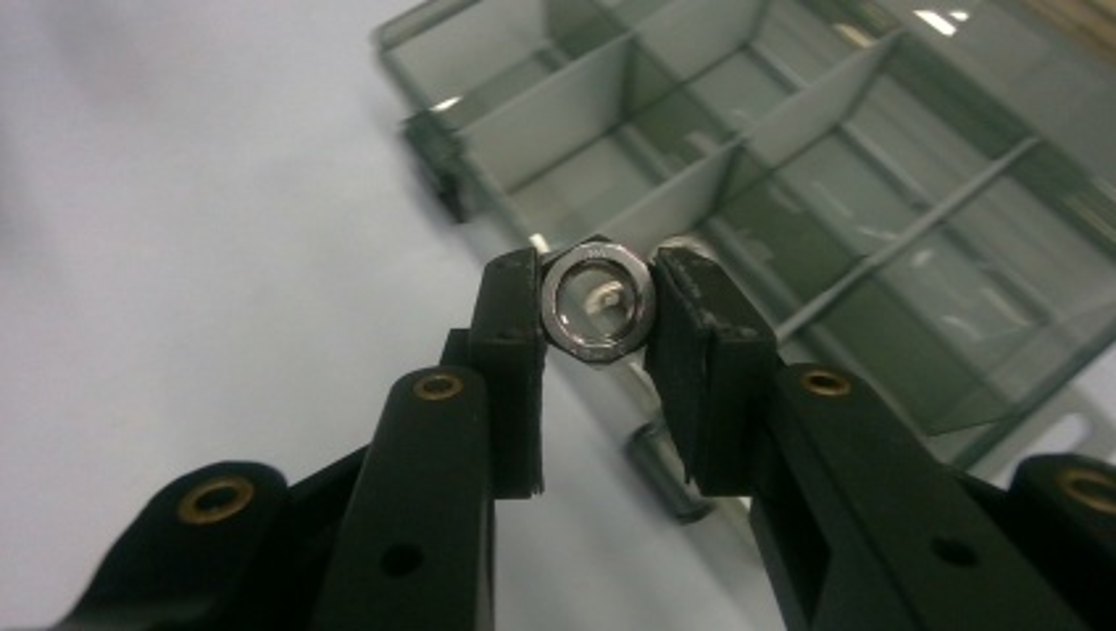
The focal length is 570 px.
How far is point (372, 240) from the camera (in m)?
0.20
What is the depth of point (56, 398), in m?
0.18
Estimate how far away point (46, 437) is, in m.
0.18
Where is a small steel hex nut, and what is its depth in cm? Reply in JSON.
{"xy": [598, 287], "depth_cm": 9.6}
